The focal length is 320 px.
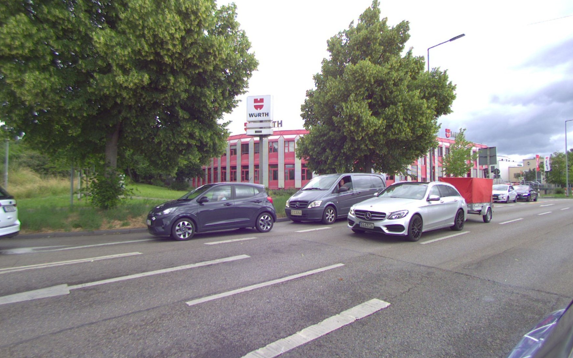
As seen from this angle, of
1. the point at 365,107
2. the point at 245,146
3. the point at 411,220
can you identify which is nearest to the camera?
the point at 411,220

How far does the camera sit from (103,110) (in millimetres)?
11970

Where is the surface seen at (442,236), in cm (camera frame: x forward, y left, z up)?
(873, -411, -145)

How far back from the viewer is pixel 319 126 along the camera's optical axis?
748 inches

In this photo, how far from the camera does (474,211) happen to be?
12.6 m

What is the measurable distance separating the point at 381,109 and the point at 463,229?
9.45 m

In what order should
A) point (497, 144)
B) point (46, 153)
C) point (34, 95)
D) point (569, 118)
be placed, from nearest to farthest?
1. point (34, 95)
2. point (46, 153)
3. point (497, 144)
4. point (569, 118)

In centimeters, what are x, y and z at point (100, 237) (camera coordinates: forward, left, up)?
(895, 524, -158)

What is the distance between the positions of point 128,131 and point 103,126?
1247 mm

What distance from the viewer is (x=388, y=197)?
8.96 metres

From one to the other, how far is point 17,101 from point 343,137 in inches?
576

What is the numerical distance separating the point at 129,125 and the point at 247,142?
105 ft

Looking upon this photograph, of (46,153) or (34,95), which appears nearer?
(34,95)

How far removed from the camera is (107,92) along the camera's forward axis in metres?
9.38

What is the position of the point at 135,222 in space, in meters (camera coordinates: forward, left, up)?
(10.70, 5.06, -1.40)

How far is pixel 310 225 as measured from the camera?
11.0 m

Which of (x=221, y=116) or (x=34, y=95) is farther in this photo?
(x=221, y=116)

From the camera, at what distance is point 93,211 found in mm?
10962

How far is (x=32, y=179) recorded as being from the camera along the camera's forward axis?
25.6 meters

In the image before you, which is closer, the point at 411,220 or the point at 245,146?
the point at 411,220

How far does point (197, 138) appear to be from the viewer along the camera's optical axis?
11688 millimetres

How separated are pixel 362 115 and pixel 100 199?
12.0 m

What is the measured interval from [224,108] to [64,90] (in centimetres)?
540
